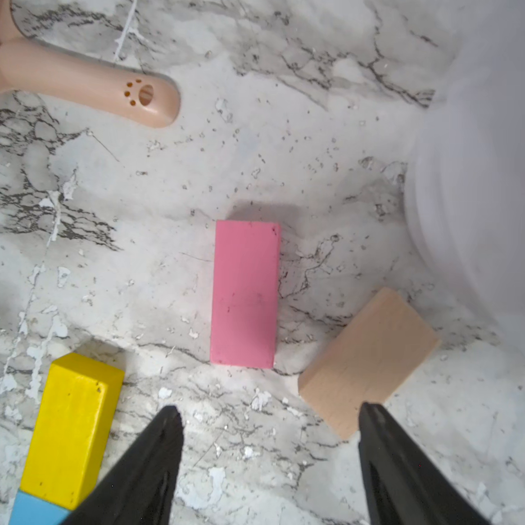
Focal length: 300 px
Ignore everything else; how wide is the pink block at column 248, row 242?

1.1 inches

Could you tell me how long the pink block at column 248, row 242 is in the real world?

2.3 inches

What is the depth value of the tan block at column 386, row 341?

5.1 inches

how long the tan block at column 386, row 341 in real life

2.3 inches

